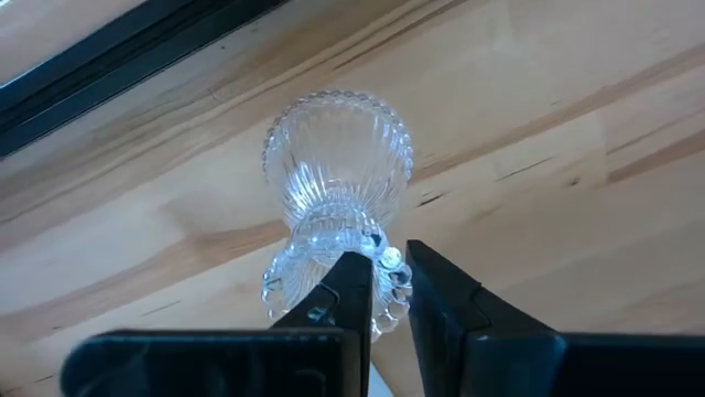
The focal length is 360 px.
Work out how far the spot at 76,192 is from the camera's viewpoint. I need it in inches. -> 5.8 inches.
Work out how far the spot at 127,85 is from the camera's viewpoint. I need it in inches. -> 5.0 inches.
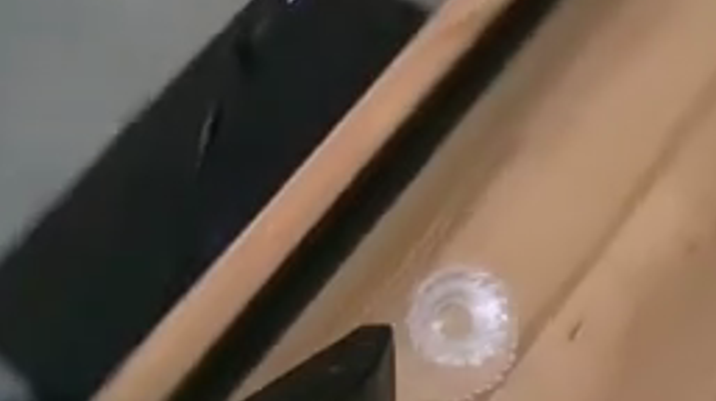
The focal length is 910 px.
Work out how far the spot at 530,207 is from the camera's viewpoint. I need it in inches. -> 17.4 inches.
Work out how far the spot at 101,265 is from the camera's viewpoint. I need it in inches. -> 31.2 inches.
